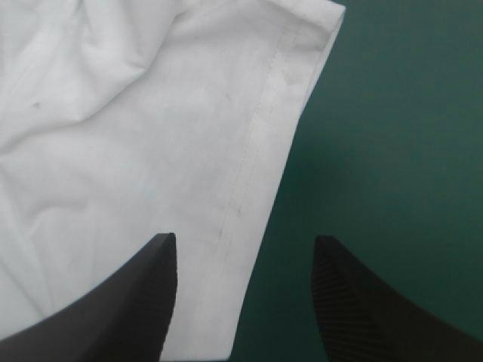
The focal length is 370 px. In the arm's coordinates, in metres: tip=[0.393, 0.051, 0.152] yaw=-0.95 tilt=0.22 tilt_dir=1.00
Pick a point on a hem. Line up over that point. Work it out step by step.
Hem: at (257, 150)
Going straight down, the gripper lands at: (254, 205)
Gap right in the image ≈ 0.001 m
Gap up in the image ≈ 0.029 m
Image right, in the arm's axes = (cos(yaw), sin(yaw)) = (cos(-0.95), sin(-0.95)) = (0.582, -0.813)
Image up, in the arm's axes = (-sin(yaw), cos(yaw)) = (0.813, 0.582)
Move = gap right * image right + gap up * image up = 0.001 * (0.582, -0.813) + 0.029 * (0.813, 0.582) = (0.024, 0.016) m
Target = tip + move = (0.393, 0.051) + (0.024, 0.016) = (0.417, 0.067) m
Distance to move = sqrt(0.024^2 + 0.016^2) = 0.029 m
Lined up before moving (within 0.02 m)? 0.029 >= 0.02, so no
